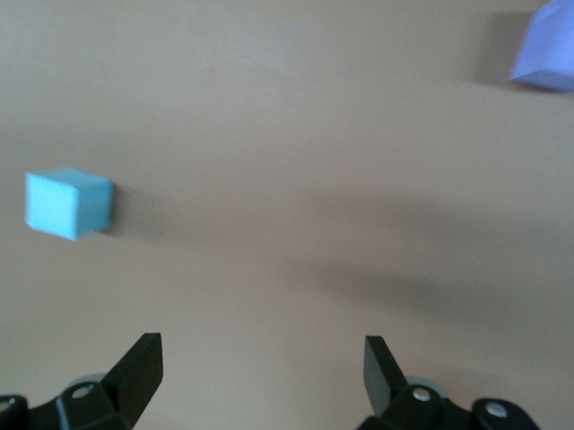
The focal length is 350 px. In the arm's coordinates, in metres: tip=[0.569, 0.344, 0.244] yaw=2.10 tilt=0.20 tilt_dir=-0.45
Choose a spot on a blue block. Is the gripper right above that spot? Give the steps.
Blue block: pixel (68, 201)
Spot straight below the gripper: (312, 220)
Error right in the picture ≈ -0.254 m
Error up in the picture ≈ 0.031 m
Picture right, in the arm's axes = (cos(yaw), sin(yaw)) = (cos(2.10), sin(2.10)) = (-0.505, 0.863)
Picture up, in the arm's axes = (-sin(yaw), cos(yaw)) = (-0.863, -0.505)
Move = error right × picture right + error up × picture up = -0.254 × (-0.505, 0.863) + 0.031 × (-0.863, -0.505) = (0.102, -0.235) m
Target = tip + move = (0.569, 0.344) + (0.102, -0.235) = (0.671, 0.109) m
Length of the move = √(0.102² + (-0.235)²) = 0.256 m
Lined up (within 0.02 m)? 0.256 ≥ 0.02, so no
